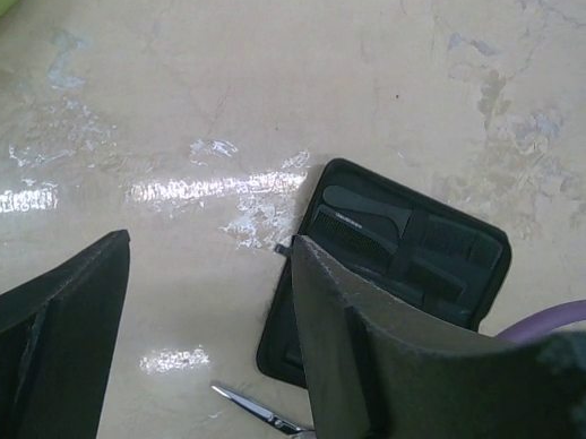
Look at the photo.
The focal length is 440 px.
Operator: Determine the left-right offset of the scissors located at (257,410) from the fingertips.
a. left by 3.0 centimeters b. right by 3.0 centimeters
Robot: b. right by 3.0 centimeters
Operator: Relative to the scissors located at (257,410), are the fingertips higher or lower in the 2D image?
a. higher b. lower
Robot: a. higher
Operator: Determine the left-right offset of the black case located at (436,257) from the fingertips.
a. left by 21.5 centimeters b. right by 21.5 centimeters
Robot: b. right by 21.5 centimeters
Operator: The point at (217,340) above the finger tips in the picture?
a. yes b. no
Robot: b. no
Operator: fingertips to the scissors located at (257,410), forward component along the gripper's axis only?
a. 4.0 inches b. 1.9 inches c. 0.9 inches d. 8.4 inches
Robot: c. 0.9 inches
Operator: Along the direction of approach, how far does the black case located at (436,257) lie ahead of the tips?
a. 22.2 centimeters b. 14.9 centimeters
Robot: b. 14.9 centimeters
